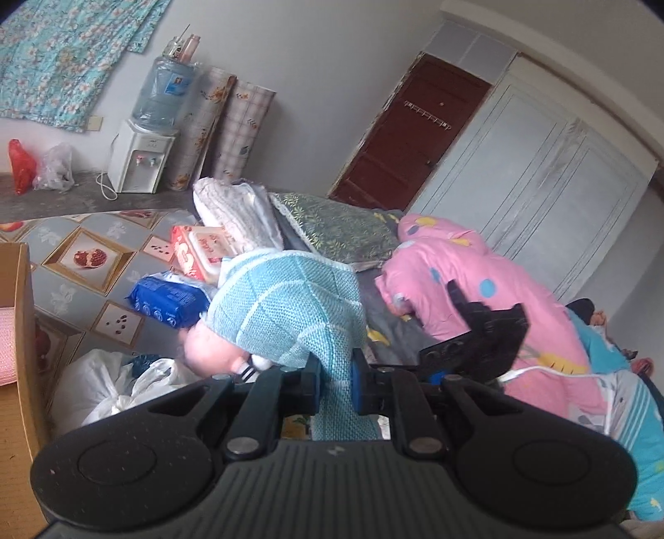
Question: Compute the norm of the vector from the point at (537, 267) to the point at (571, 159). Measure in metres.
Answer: 0.99

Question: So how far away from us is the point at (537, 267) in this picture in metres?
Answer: 2.18

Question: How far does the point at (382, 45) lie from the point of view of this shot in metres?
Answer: 2.11

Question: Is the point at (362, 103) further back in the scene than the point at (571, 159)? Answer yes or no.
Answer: Yes

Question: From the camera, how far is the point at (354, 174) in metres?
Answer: 3.08

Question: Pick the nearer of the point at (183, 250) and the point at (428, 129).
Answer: point at (183, 250)

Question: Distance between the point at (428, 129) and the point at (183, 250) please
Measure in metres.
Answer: 2.78

